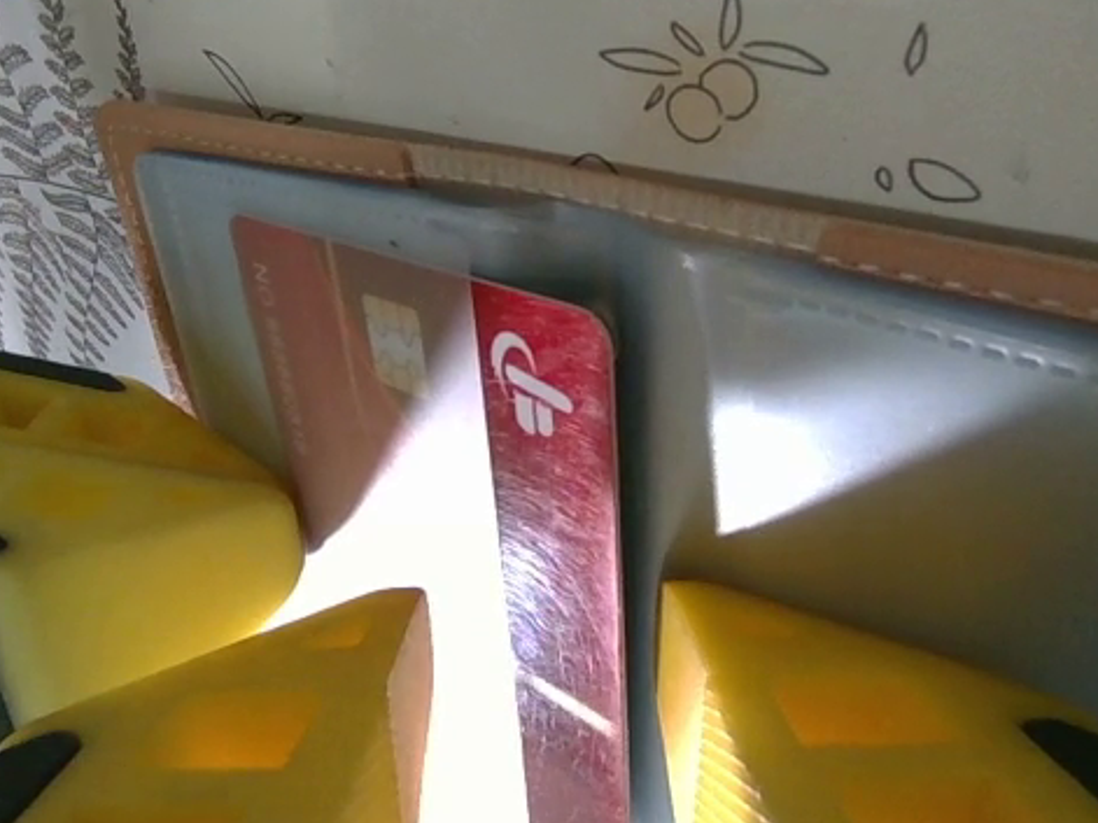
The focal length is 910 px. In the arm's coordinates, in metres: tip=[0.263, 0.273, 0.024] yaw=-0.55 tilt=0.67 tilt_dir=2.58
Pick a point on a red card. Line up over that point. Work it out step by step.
Red card: at (562, 495)
Where the gripper would land: (568, 604)
Gap right in the image ≈ -0.001 m
Gap up in the image ≈ 0.015 m
Image right, in the arm's axes = (cos(yaw), sin(yaw)) = (cos(-0.55), sin(-0.55)) = (0.853, -0.523)
Image up, in the arm's axes = (-sin(yaw), cos(yaw)) = (0.523, 0.853)
Move = gap right · image right + gap up · image up = -0.001 · (0.853, -0.523) + 0.015 · (0.523, 0.853) = (0.007, 0.013) m
Target = tip + move = (0.263, 0.273) + (0.007, 0.013) = (0.270, 0.286) m
Length of the move = √(0.007² + 0.013²) = 0.015 m
Lined up before the move (within 0.02 m)? 0.015 < 0.02, so yes
